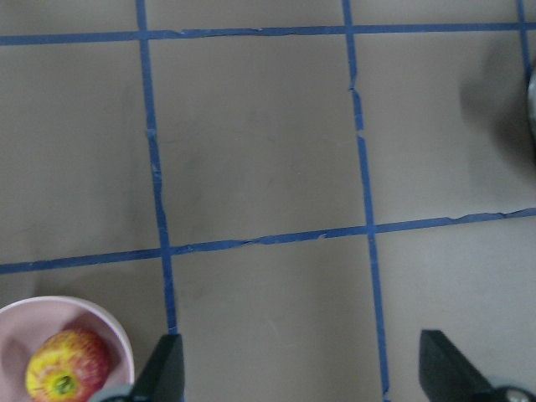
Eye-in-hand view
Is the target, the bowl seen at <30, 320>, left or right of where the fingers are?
left
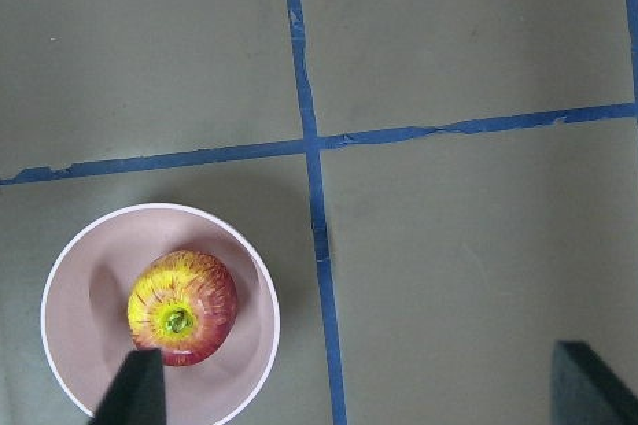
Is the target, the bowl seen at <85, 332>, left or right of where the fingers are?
left
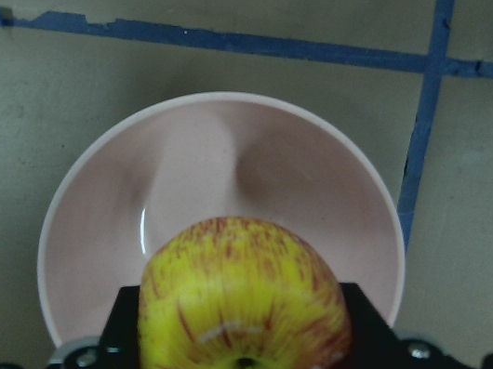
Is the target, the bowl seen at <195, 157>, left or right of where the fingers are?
left
